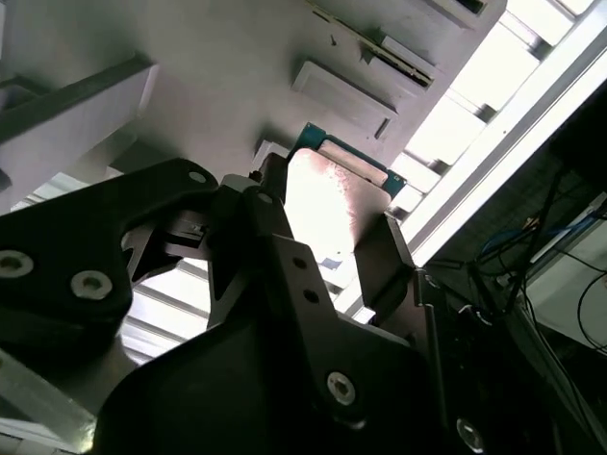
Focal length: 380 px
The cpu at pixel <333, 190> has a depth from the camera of 14.6 cm.
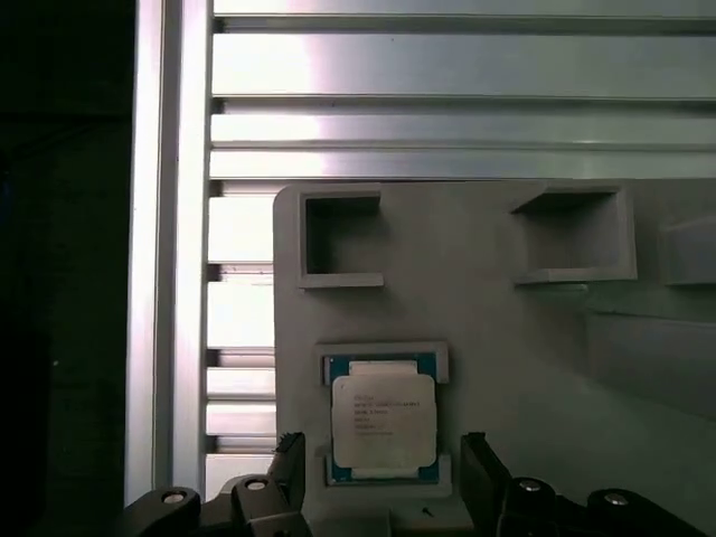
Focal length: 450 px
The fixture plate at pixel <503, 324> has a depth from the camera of 20.0 cm.
